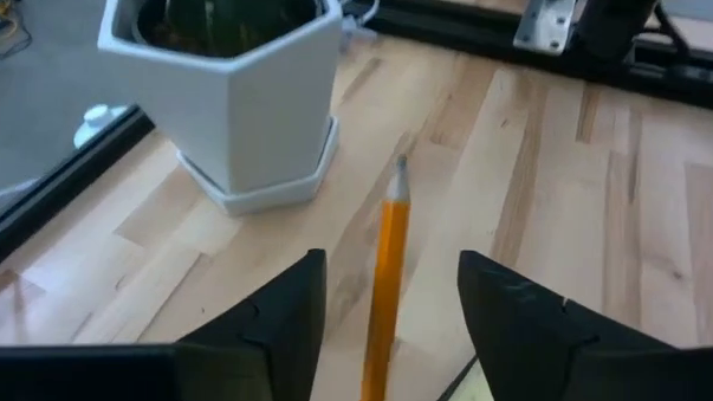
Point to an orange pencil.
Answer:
(391,267)

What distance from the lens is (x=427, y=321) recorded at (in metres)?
0.242

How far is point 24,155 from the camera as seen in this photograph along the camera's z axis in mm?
1558

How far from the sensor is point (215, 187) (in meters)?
0.283

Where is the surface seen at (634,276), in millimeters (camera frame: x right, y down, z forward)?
(189, 51, 256)

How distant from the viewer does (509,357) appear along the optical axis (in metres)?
0.077

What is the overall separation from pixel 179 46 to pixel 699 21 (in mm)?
560

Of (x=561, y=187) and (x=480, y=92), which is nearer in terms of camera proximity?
(x=561, y=187)

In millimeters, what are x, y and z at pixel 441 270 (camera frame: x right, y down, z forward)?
(58, 48, 263)

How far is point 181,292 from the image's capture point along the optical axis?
0.842ft

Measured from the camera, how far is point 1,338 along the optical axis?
24.0 cm

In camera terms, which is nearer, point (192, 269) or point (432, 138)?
point (192, 269)

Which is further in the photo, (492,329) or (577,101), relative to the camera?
(577,101)

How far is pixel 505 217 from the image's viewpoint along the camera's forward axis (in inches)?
11.36

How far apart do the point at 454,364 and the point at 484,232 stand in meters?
0.099

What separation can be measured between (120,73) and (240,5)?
0.075m

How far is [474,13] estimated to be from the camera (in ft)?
1.432

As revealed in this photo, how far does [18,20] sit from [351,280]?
117.86 inches
